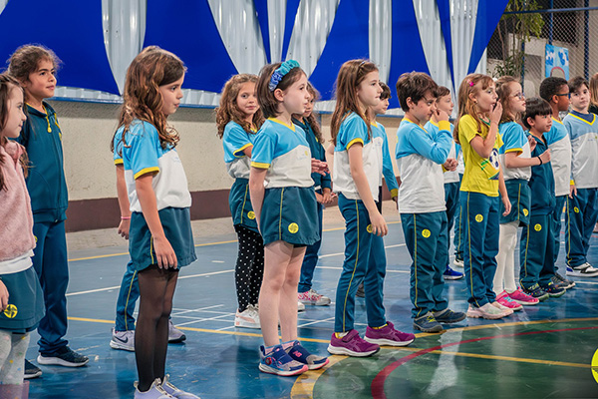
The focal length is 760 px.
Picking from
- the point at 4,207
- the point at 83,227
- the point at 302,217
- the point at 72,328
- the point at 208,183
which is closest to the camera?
the point at 4,207

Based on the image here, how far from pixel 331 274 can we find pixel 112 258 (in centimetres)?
265

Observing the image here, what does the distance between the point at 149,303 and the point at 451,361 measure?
1.77 metres

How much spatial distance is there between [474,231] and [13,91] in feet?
10.9

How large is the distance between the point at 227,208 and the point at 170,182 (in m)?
8.79

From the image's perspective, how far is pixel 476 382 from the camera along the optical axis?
12.6 ft

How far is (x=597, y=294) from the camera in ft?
20.2

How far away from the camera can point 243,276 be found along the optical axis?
17.1ft

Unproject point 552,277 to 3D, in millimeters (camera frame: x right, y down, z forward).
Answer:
(2125, 656, 6398)

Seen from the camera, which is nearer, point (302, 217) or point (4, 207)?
point (4, 207)

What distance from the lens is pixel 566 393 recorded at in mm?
3615

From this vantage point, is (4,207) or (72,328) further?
(72,328)

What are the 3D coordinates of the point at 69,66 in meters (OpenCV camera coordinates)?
(-2.91, -1.69, 9.68)

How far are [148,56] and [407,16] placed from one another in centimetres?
1260

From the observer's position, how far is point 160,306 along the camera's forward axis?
11.3ft

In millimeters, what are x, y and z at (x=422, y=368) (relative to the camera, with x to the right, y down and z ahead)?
(662, 908, 4105)

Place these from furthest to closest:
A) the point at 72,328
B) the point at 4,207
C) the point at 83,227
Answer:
the point at 83,227, the point at 72,328, the point at 4,207

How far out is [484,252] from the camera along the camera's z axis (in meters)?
5.34

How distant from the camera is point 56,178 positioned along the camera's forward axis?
13.5 ft

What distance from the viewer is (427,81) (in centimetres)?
488

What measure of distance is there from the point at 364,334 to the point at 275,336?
93 cm

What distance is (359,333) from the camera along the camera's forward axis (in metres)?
4.87

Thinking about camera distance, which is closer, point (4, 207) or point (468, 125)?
point (4, 207)
